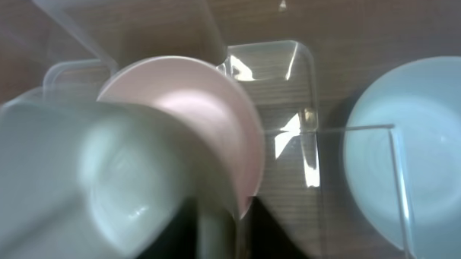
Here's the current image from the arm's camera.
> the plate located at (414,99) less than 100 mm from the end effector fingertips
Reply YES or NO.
NO
